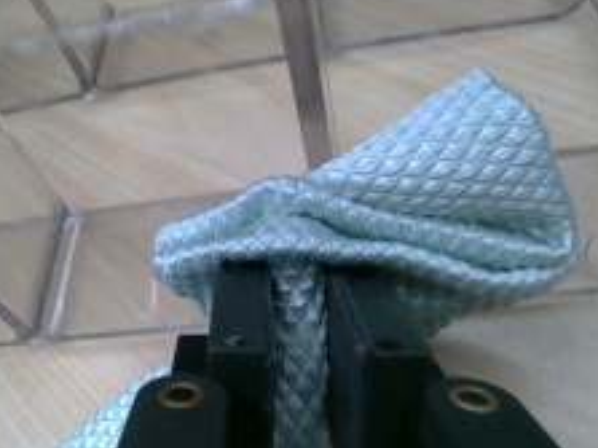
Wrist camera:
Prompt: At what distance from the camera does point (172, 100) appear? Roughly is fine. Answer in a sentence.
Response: I'd say 20 centimetres.

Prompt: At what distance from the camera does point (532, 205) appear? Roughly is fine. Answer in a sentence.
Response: I'd say 10 centimetres.

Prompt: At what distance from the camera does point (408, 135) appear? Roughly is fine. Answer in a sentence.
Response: I'd say 10 centimetres.

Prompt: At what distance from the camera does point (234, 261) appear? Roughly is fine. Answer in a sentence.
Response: I'd say 10 centimetres.

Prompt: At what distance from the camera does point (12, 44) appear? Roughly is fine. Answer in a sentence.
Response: I'd say 24 centimetres.

